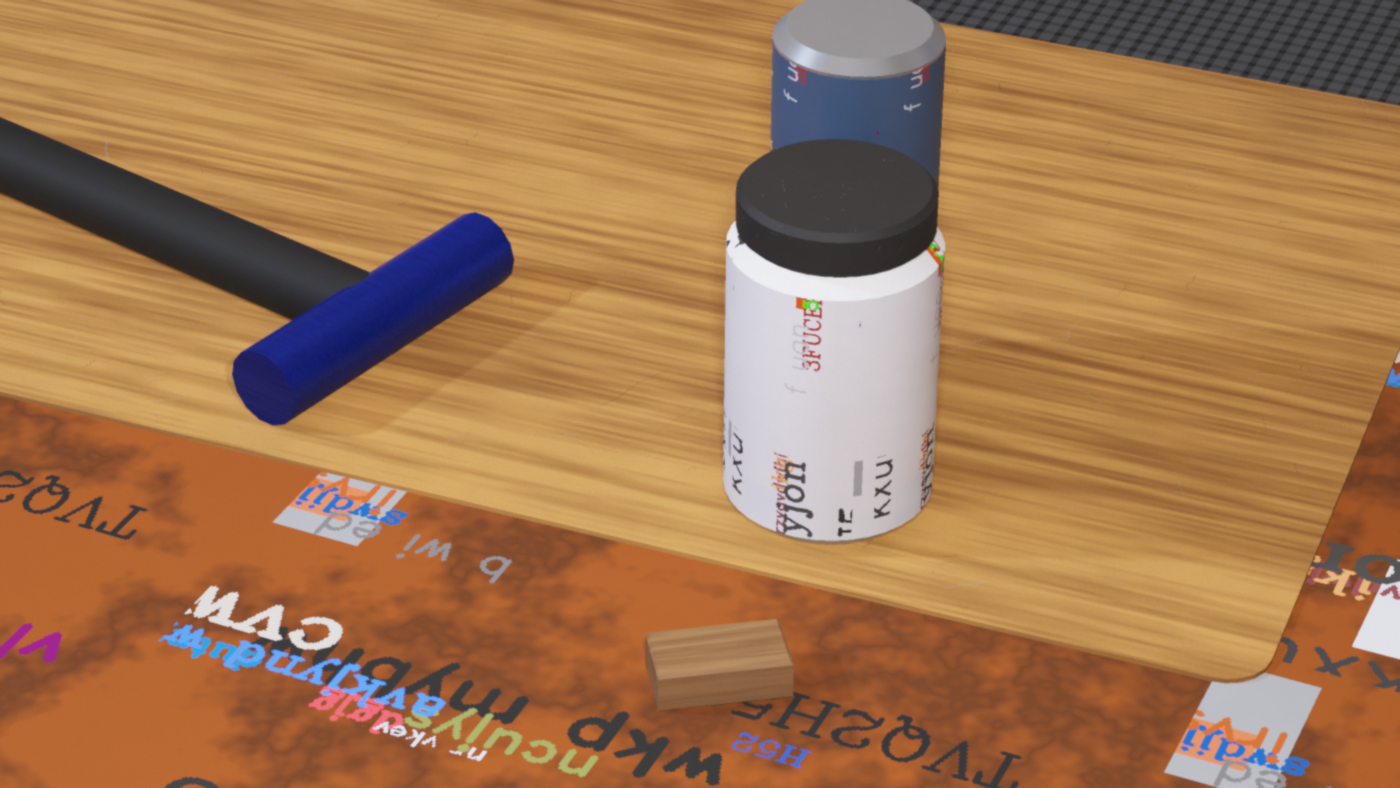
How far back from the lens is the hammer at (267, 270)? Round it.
Approximately 114 centimeters

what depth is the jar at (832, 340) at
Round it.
Approximately 100 centimeters

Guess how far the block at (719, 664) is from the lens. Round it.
Approximately 97 centimeters

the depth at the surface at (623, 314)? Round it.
Approximately 115 centimeters

